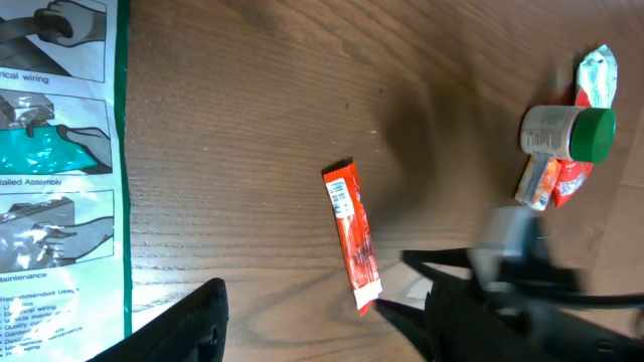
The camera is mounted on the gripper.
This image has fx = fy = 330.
### Right or left: which way to slide the gripper toward the package @ (340, 172)?
A) right B) left
A

### camera to the green lid @ (594, 129) distance pls
A) 71.4 cm B) 36.4 cm C) 139.8 cm
B

### What direction, left or right, puts the gripper in line with the green lid @ (594, 129)?
A) right B) left
A

### How much approach distance remains between the fingertips and the package @ (340, 172)?
A) 10.0 cm B) 17.9 cm C) 5.6 cm D) 32.0 cm
B

